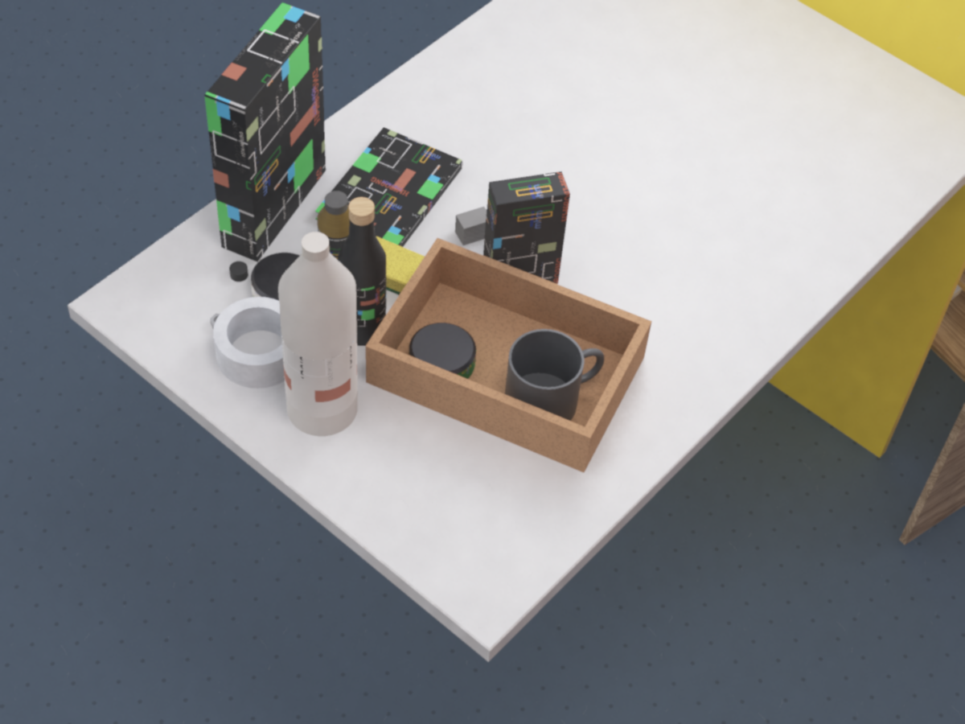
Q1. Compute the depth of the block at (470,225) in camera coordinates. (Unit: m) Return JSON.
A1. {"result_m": 2.23}

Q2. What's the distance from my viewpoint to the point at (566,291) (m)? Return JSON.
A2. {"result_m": 2.12}

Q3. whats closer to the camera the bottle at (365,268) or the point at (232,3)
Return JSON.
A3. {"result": "bottle at (365,268)"}

